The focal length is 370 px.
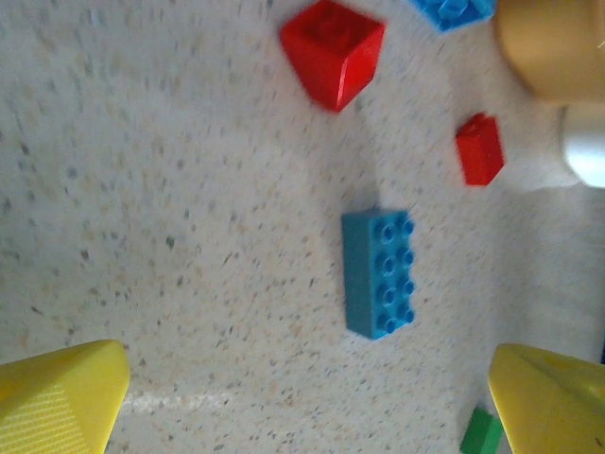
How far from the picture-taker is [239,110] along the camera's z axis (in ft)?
0.48

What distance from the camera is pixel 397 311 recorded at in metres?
0.19

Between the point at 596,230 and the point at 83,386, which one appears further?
the point at 596,230

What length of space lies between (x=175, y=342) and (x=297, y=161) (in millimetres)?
91

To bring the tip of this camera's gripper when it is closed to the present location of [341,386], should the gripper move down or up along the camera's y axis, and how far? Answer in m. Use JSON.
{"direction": "down", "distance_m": 0.054}

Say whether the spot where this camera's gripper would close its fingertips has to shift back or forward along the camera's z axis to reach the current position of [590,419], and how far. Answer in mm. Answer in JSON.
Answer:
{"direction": "back", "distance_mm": 31}

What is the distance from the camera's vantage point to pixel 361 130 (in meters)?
0.19

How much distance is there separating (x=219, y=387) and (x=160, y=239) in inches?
2.70

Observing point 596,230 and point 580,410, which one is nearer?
point 580,410

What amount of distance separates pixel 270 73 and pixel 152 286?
0.319 ft

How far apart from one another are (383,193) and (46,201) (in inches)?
6.17

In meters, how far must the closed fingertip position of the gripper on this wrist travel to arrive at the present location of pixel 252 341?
0.07

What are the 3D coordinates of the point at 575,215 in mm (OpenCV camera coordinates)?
(319, -13, 426)

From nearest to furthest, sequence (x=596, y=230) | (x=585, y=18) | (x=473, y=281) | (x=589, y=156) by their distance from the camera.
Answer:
(x=585, y=18), (x=473, y=281), (x=589, y=156), (x=596, y=230)

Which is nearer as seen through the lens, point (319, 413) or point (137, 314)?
point (137, 314)

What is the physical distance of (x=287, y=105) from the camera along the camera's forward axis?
161 millimetres

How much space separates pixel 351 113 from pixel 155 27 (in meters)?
0.10

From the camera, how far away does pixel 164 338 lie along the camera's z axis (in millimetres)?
137

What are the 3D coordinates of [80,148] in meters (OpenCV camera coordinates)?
(-0.069, -0.024, 0.114)

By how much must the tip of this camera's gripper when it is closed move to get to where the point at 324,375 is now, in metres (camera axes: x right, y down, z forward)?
(0.010, 0.044, 0.100)

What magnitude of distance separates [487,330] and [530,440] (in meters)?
0.26

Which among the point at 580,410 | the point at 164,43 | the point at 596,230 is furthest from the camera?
the point at 596,230

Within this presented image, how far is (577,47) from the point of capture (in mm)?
233

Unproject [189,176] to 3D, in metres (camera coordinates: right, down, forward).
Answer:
(-0.042, -0.019, 0.137)

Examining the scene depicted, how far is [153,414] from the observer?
0.14 metres

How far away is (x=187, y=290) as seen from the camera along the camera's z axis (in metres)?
0.14

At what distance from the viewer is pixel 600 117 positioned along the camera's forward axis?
327mm
